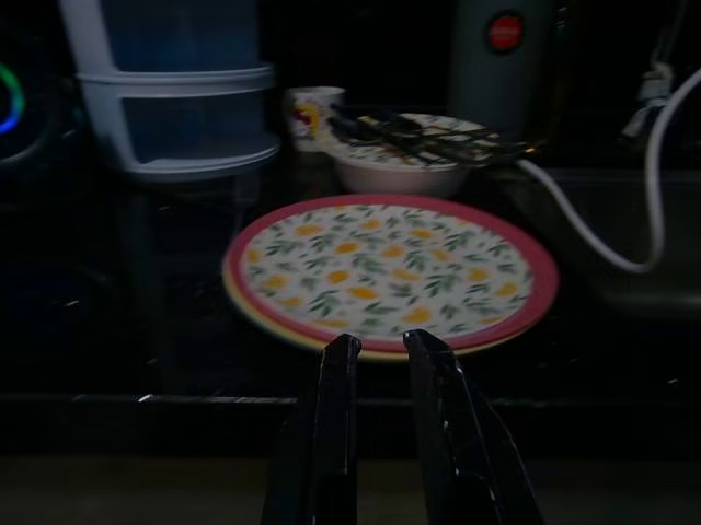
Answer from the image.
**Report the depth value at the spot at (344,426). A rough figure will do.**
77 mm

**In this image, which is closer: the spot at (386,219) or the spot at (461,311)?**
the spot at (461,311)

**Estimate depth: the spot at (47,403). A rough figure will do.**
214 mm

**Tell me how far into the scene the spot at (369,198) sits, measured from the camera. A rough figure will do.**
400 mm

**which is nearer, the spot at (508,226) or the spot at (518,79)**
the spot at (508,226)

**Kindly provide the distance between the spot at (518,79) and the spot at (344,426). A rough figure will do.**
575 mm

